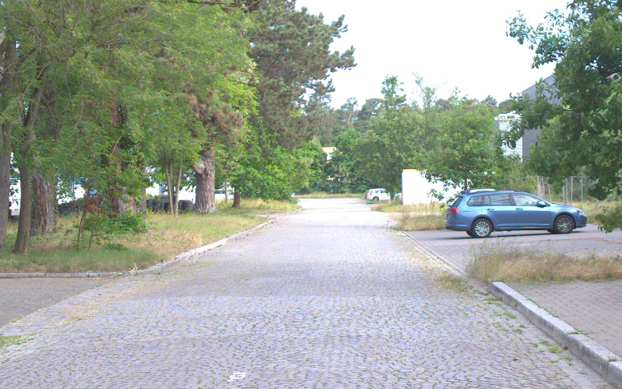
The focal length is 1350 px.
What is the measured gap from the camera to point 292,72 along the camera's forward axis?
58.6 m

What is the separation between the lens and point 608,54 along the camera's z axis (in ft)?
68.7

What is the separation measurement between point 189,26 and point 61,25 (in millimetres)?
2473

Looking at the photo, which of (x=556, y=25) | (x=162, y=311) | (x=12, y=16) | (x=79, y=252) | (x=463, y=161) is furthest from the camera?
(x=463, y=161)

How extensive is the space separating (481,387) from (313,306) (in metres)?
7.03

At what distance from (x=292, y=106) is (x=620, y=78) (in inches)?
1387

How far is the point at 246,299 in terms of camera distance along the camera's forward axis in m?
18.8

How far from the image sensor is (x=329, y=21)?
64.8 meters

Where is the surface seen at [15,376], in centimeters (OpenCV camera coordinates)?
(-258, 157, 1173)

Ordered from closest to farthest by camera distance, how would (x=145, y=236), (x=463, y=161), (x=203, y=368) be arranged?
(x=203, y=368)
(x=145, y=236)
(x=463, y=161)

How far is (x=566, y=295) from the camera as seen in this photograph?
18077mm

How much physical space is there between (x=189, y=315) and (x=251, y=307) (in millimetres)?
1141

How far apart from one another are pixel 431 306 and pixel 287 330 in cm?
360

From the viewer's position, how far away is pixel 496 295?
2012 cm

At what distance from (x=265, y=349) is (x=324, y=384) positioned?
233 centimetres

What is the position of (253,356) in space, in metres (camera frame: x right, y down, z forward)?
(-0.53, 1.48, 12.38)

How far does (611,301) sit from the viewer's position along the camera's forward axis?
17.0m

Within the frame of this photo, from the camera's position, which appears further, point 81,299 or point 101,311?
point 81,299

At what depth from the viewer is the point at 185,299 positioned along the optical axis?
62.9 feet

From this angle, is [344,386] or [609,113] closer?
[344,386]

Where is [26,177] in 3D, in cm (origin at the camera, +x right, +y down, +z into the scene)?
(-633, -37, 2995)

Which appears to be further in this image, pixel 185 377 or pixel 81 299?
pixel 81 299

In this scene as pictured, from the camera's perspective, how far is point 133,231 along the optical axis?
30.3 m
